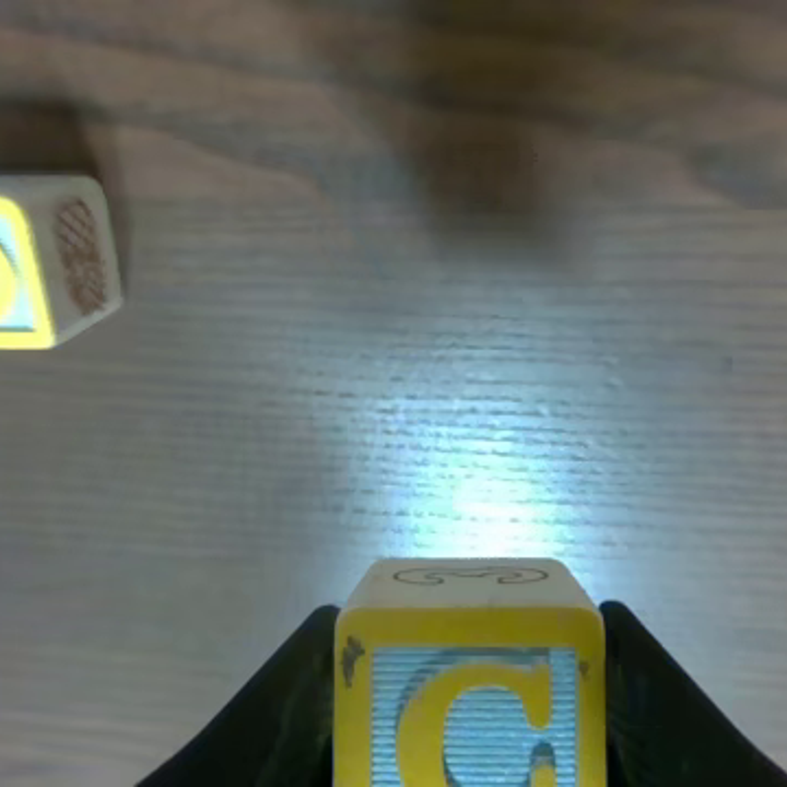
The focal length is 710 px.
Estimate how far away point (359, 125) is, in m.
0.149
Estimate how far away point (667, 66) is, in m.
0.143
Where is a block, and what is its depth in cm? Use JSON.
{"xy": [468, 635], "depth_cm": 7.6}
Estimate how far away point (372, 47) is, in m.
0.143
